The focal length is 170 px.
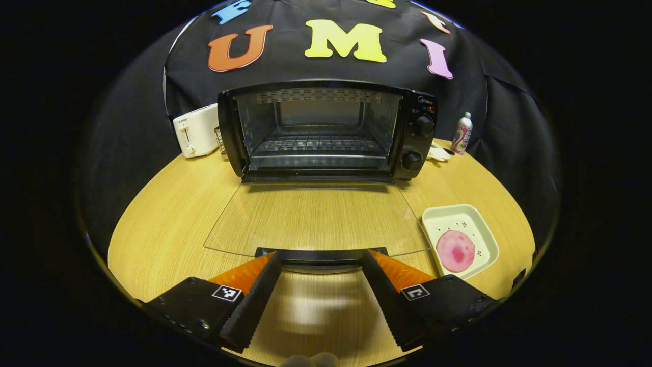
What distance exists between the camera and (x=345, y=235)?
19.4cm

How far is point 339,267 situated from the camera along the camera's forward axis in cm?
14.4

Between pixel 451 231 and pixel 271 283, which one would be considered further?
pixel 451 231

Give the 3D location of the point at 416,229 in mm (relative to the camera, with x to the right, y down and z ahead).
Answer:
(128, 68, 197)

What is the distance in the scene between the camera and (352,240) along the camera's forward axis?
0.615ft

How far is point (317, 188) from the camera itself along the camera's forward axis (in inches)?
10.59

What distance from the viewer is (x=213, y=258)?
15.3 centimetres

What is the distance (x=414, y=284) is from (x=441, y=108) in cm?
83.2

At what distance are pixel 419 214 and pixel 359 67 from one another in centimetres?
62.7

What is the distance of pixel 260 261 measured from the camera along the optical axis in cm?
11.9

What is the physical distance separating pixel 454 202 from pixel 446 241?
11.7 centimetres

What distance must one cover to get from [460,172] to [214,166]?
0.633 metres

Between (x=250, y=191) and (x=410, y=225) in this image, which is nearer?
(x=410, y=225)

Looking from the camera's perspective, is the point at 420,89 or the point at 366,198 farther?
the point at 420,89

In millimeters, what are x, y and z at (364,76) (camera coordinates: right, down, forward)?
(152, -493, 483)

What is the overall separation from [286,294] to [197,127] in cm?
45.9

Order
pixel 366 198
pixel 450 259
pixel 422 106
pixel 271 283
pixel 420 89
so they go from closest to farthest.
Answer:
pixel 271 283 < pixel 450 259 < pixel 422 106 < pixel 366 198 < pixel 420 89

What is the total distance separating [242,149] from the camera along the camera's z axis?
23.0cm

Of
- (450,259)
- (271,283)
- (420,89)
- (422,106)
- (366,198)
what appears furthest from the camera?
(420,89)

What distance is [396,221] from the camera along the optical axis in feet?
0.692

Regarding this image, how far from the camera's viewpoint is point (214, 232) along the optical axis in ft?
0.610

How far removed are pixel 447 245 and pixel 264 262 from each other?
0.224 meters

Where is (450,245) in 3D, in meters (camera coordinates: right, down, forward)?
(0.171, 0.091, 0.162)
